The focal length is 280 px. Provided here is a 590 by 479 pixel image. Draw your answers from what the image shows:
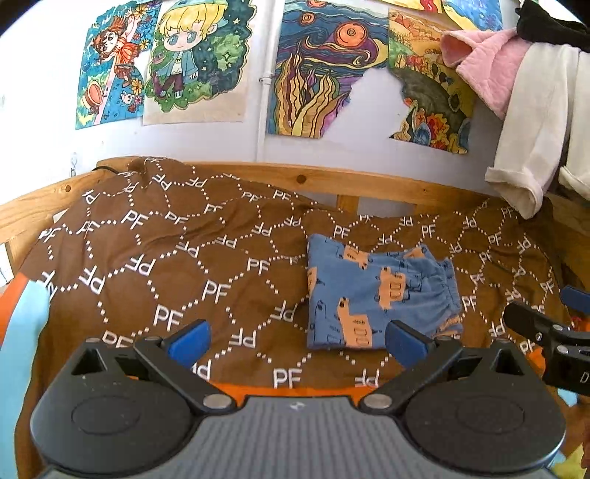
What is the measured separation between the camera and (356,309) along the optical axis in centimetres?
34.8

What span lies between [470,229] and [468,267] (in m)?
0.10

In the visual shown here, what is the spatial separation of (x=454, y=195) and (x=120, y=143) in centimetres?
83.8

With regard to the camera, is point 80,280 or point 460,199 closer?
point 80,280

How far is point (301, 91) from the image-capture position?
1.748 ft

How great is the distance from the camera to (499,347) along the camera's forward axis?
76 millimetres

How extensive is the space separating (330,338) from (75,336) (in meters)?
0.28

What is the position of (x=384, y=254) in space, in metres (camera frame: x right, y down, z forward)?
(0.144, -0.001, 0.446)

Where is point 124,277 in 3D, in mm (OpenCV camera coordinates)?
(-201, 26, 268)

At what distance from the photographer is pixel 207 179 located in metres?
0.45

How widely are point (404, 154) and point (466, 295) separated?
38.2cm

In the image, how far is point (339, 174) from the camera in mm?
552

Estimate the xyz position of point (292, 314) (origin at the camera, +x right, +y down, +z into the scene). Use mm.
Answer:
(-9, 80, 364)

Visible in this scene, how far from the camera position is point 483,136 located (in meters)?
0.58

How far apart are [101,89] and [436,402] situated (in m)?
0.84

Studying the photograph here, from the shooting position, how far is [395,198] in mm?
575

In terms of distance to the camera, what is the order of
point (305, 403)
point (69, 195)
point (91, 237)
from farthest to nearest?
1. point (69, 195)
2. point (91, 237)
3. point (305, 403)

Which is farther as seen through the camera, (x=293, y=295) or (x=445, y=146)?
(x=445, y=146)

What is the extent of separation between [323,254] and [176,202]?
0.786 feet

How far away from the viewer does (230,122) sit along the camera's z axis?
553 mm

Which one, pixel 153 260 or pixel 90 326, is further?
pixel 153 260

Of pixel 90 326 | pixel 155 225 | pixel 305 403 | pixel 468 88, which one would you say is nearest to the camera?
pixel 305 403

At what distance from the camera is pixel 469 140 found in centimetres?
58.4
